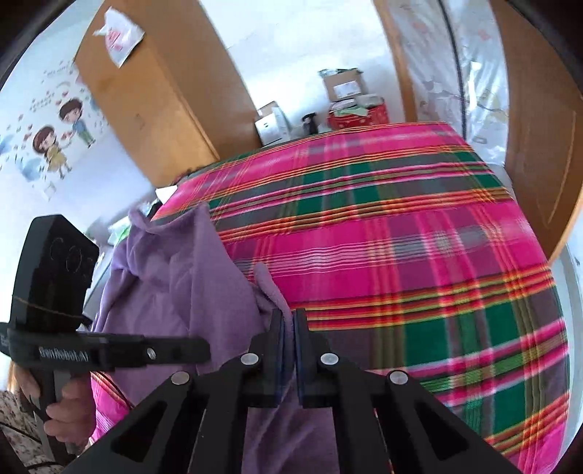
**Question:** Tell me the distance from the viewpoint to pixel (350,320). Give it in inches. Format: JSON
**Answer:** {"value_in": 7.3}

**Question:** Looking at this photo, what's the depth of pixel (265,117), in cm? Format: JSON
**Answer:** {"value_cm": 124.3}

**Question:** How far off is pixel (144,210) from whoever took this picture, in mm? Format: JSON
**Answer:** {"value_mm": 957}

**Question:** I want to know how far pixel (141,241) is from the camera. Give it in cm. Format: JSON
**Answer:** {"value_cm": 31.3}

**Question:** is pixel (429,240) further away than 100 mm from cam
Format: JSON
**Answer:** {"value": true}

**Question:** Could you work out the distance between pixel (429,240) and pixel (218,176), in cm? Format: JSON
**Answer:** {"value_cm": 49.5}

